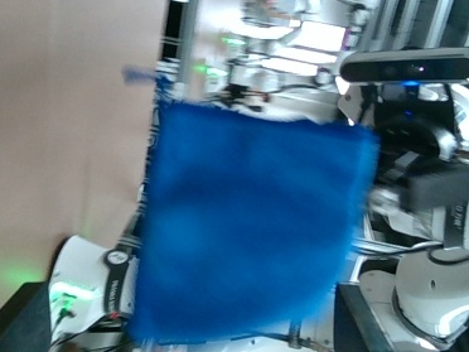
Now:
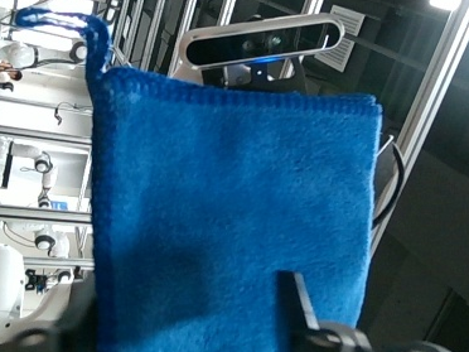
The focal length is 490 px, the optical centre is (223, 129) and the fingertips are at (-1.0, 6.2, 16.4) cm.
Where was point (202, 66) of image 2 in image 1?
[355, 83]
